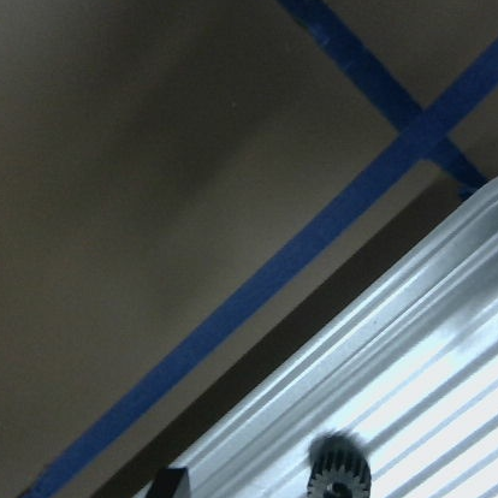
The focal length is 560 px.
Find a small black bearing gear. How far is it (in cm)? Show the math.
Pixel: (341, 475)
Endpoints: (311, 472), (369, 485)
Apparent span = sqrt((369 - 311)**2 + (485 - 472)**2) = 59 px
Real span ~ 2.0 cm
Distance from the camera = focal length * real span / apparent span = 560 * 2.0 / 59 = 19.0 cm
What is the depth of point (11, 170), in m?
0.192
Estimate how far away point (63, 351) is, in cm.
20.6
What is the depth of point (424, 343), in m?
0.186
